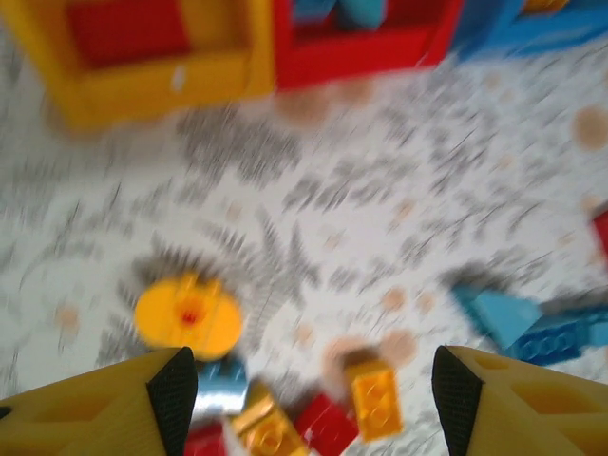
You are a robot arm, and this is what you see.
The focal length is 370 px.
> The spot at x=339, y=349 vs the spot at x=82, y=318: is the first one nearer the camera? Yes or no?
No
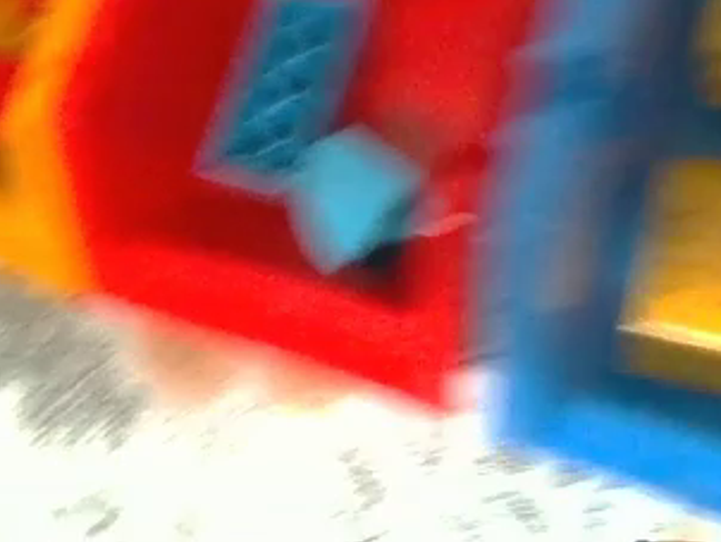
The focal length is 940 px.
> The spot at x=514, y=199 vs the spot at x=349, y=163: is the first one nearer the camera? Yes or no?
Yes
